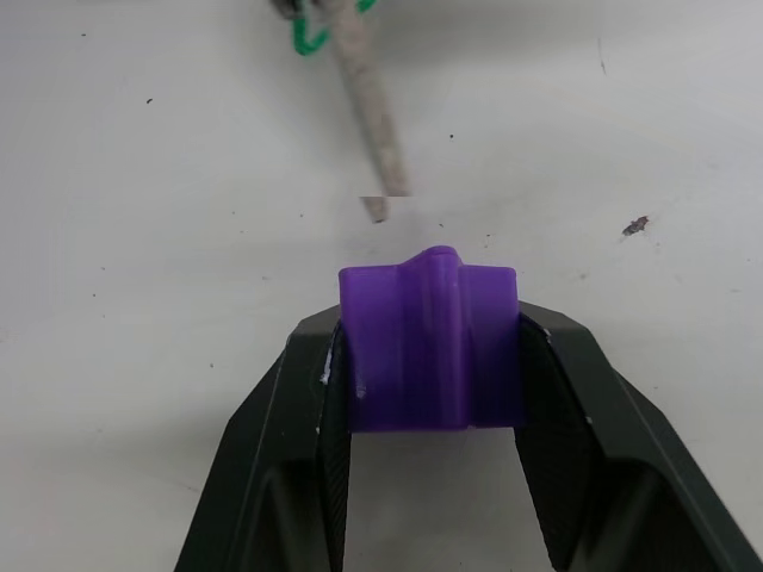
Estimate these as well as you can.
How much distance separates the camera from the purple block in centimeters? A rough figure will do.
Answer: 8 cm.
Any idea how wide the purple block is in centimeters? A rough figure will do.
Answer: 3 cm.
